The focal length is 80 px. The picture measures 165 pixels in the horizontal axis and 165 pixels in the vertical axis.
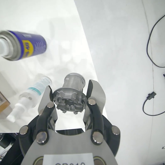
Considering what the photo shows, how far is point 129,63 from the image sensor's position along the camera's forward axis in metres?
0.722

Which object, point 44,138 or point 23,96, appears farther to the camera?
point 23,96

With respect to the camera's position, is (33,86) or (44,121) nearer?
(44,121)

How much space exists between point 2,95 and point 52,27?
310 millimetres

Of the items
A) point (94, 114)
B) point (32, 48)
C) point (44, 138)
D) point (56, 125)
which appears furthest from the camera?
point (56, 125)

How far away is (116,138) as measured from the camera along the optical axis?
0.065 m

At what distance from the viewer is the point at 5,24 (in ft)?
0.494

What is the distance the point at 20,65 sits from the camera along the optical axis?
0.668 ft

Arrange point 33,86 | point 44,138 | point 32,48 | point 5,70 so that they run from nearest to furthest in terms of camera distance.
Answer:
point 44,138
point 32,48
point 33,86
point 5,70

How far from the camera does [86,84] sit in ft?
0.751

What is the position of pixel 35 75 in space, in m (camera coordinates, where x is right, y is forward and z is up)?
(-0.143, 0.219, 0.021)

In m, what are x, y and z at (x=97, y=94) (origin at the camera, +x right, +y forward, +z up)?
(0.018, 0.097, -0.015)

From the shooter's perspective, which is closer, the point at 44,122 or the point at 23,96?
the point at 44,122

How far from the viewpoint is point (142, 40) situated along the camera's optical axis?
2.072 ft

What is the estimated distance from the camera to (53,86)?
237 mm

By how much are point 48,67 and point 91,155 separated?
0.207 metres

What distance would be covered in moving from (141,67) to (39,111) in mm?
896

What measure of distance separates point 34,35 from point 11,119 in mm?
153

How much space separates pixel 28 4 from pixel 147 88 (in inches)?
42.54

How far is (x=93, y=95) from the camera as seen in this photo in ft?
0.311

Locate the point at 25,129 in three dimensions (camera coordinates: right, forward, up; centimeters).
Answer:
(-5.2, 6.3, -4.4)

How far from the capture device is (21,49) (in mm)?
100

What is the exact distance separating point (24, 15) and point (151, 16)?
33.77 inches
